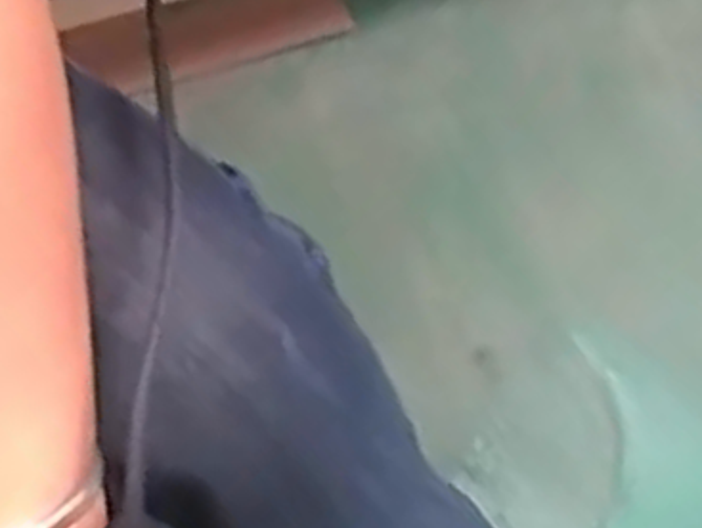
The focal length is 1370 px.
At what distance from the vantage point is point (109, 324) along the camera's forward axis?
42.8cm

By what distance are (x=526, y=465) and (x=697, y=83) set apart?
11.82 inches

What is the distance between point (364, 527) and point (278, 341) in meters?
0.106

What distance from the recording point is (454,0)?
3.231 ft

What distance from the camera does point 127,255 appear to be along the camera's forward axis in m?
0.425

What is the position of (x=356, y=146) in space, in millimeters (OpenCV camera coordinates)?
(4, -83, 955)

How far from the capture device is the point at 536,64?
975 mm

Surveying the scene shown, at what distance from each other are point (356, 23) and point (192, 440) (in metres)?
0.579

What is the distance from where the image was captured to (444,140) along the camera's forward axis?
95.9cm

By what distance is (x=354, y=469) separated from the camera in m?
0.506

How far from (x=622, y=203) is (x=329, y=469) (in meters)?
0.515

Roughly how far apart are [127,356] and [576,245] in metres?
0.563

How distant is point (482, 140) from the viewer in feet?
3.154

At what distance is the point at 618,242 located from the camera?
0.946m

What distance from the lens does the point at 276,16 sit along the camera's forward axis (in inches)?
37.99

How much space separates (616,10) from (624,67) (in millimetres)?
47

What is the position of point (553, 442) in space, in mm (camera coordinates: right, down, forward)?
(130, 115, 897)

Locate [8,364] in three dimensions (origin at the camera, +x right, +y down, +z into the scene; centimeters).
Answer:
(-9.5, 2.8, 37.9)
